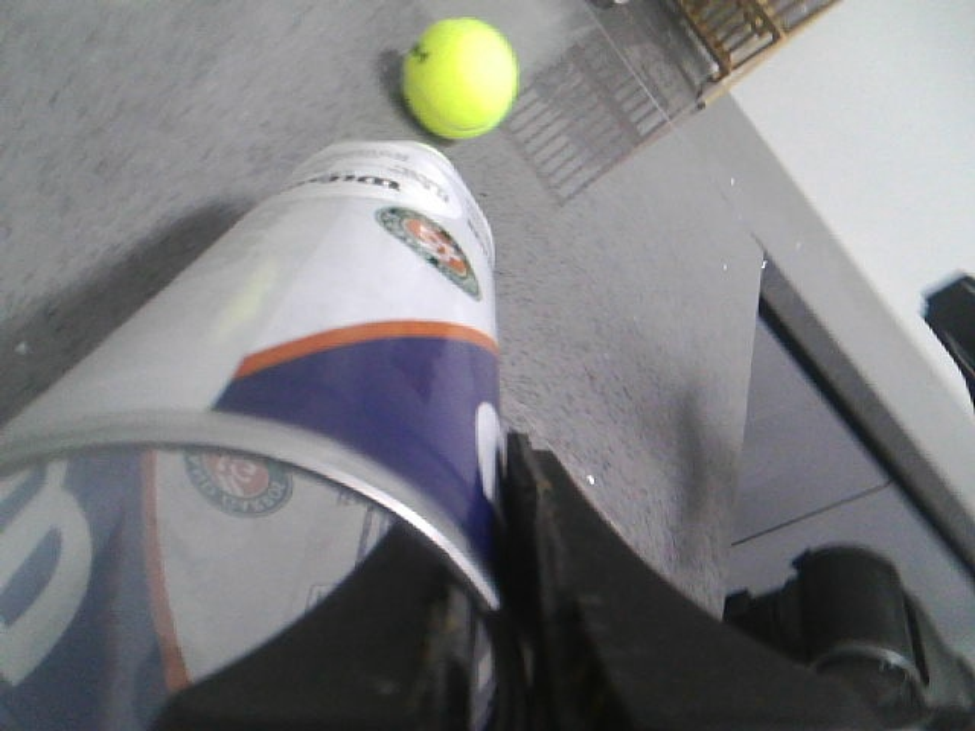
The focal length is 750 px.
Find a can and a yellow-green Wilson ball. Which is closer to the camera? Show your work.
Can: at (293, 407), depth ≈ 9.3 cm
Yellow-green Wilson ball: at (462, 64), depth ≈ 40.6 cm
Depths: 9.3 < 40.6
Answer: can
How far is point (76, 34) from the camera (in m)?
0.28
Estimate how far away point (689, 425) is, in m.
0.54
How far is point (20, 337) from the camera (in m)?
0.21
